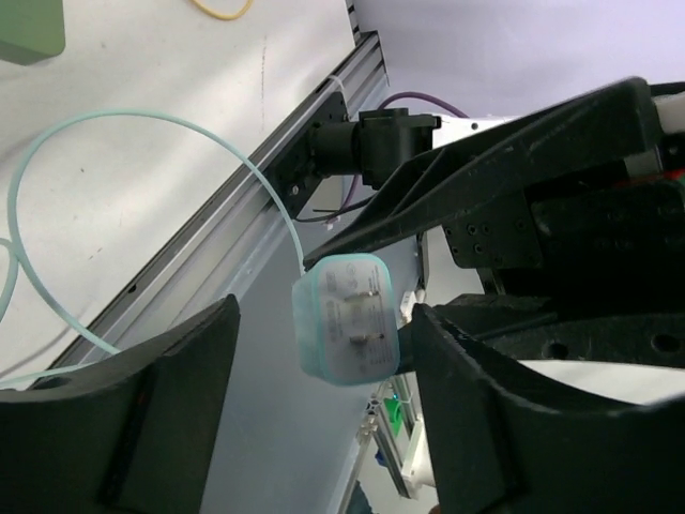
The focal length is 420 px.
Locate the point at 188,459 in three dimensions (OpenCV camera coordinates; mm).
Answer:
(-38, 50, 103)

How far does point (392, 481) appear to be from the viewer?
960mm

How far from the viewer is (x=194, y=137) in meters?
0.356

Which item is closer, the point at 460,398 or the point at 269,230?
the point at 460,398

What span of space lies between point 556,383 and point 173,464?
0.083 meters

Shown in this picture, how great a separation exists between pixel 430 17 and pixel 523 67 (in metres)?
0.161

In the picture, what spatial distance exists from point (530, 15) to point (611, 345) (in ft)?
1.969

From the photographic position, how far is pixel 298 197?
1.593 ft

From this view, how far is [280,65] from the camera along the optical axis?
0.459m

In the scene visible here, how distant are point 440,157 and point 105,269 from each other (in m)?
0.242

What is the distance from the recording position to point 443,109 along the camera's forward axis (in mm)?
721

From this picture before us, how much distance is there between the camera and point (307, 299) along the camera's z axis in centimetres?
14.2

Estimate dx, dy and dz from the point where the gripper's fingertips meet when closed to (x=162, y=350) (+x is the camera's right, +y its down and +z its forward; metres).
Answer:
(-0.035, 0.003, -0.054)

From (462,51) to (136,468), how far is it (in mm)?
715

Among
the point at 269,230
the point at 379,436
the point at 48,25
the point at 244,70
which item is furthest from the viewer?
the point at 379,436

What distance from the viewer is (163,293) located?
1.104ft

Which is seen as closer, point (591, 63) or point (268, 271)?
point (268, 271)

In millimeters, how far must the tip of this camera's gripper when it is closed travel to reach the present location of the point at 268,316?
326

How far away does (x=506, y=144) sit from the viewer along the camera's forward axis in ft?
0.443

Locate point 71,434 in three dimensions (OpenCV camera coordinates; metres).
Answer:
(-0.038, 0.025, 0.058)

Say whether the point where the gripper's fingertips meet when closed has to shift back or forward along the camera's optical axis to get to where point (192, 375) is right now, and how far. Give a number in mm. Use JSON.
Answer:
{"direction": "back", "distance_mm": 45}

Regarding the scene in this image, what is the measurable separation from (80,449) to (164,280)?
296mm

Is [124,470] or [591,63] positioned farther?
[591,63]

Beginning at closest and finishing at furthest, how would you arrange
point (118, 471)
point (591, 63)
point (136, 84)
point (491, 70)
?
point (118, 471), point (136, 84), point (591, 63), point (491, 70)

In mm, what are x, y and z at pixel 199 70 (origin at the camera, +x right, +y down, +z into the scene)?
(-121, -162, 355)

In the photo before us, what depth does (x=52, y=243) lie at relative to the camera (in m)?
0.259

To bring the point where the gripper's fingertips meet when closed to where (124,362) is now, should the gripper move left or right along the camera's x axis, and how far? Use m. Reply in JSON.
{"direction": "left", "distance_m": 0.040}
